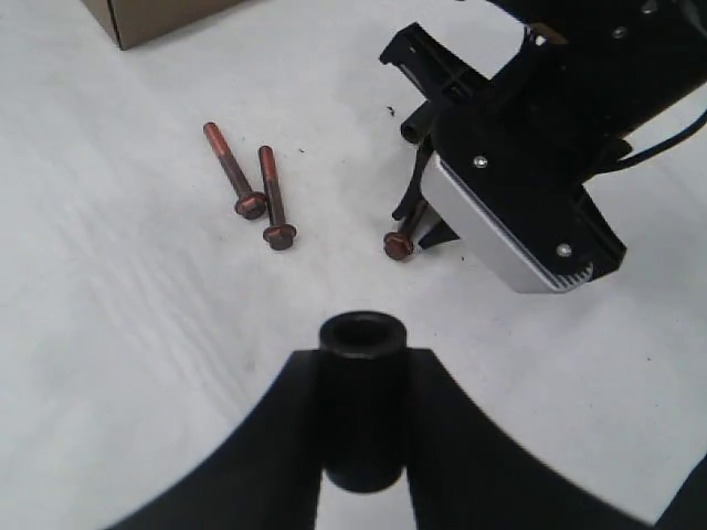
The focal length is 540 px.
Please estimate how far pixel (312, 278) lies from pixel (262, 86). Give it in metres. Just the number.
=> 0.148
Depth of pixel (600, 23) from the viewer in metres? Just the number.
=> 0.206
How far from the camera would you say pixel (676, 438) is in metres? Just the number.
=> 0.331
What's the z-distance of pixel (312, 278) from the camera in metres? Just the number.
=> 0.328
Do you think pixel (551, 385) or pixel (262, 86) is closer to the camera?
=> pixel (551, 385)
